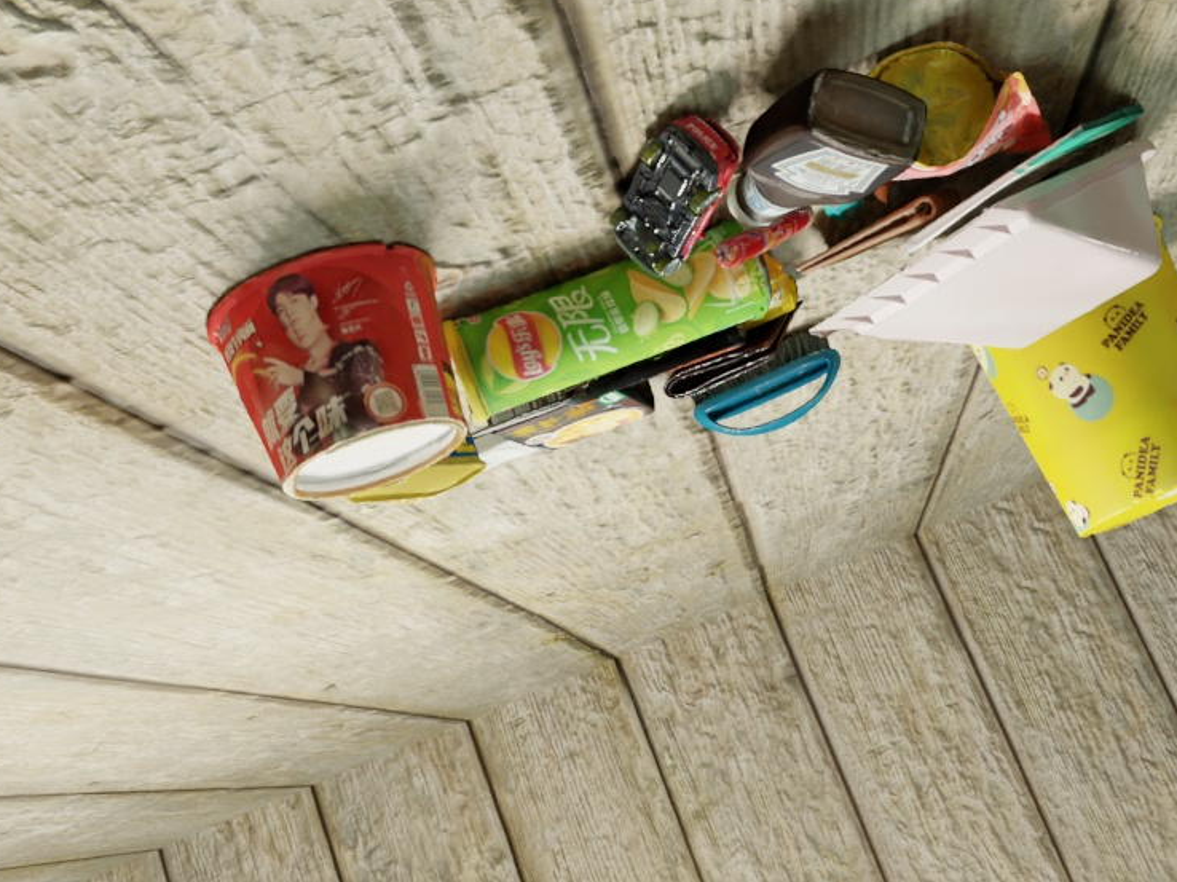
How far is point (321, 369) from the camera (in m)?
0.80
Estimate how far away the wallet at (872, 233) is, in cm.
108.9
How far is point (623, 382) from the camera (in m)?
1.04
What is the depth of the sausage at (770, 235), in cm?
97.0
